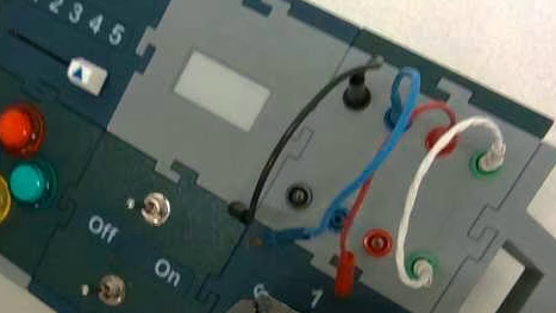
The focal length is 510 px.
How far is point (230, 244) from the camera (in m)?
0.269
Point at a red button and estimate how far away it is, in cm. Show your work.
Position in the image: (20, 119)
Endpoints: (20, 105), (20, 156)
Size in the image = 156 − 105 = 51 px
True size ≈ 3.0 cm
Depth = focal length × true size ÷ size in the image = 510 × 3.0 ÷ 51 = 30.0 cm
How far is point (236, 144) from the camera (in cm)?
26.8
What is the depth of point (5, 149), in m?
0.301
